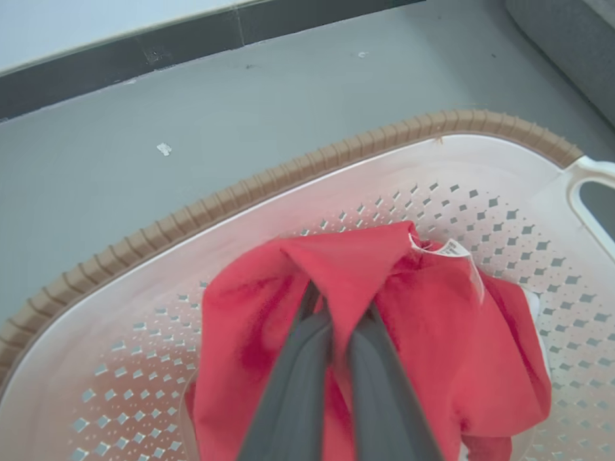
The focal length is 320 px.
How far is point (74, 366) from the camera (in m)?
0.13
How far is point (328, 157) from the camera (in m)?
0.14
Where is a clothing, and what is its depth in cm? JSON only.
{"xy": [447, 327], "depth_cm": 15.4}
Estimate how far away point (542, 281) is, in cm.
19.0
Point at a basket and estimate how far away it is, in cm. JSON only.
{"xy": [251, 190], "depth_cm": 13.2}
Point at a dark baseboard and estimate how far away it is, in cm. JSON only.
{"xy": [120, 59], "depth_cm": 32.1}
